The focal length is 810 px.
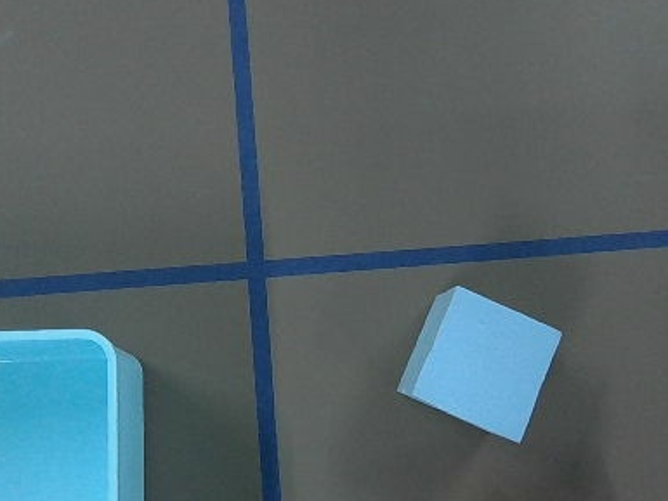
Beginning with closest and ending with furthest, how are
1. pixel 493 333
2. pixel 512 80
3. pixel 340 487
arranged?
1. pixel 493 333
2. pixel 340 487
3. pixel 512 80

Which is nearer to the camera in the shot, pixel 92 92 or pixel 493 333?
pixel 493 333

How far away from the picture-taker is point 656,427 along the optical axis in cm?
45.2

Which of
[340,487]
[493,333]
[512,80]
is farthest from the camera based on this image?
[512,80]

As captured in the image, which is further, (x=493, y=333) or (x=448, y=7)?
(x=448, y=7)

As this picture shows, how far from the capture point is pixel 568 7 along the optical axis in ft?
1.582

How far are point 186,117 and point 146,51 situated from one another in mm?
45

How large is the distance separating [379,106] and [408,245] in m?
0.083

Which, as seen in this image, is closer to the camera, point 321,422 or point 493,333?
point 493,333

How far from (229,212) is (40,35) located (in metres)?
0.149

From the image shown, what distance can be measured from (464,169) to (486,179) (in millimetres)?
15

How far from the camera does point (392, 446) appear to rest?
44.8 cm

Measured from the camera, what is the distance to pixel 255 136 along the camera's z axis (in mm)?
468

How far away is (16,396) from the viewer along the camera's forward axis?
0.445m

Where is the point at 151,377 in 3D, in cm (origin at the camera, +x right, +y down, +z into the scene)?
(-10.1, 7.0, 44.9)

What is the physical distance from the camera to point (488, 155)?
47.0 centimetres

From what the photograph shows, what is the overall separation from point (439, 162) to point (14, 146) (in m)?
0.242

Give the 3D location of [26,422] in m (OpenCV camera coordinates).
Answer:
(-0.167, 0.094, 0.443)

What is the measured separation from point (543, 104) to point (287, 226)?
0.168 meters

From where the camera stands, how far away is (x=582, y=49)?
0.479 metres

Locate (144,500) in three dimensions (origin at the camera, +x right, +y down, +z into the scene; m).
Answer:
(-0.103, 0.136, 0.440)

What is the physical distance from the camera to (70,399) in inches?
17.53

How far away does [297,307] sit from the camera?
1.498ft
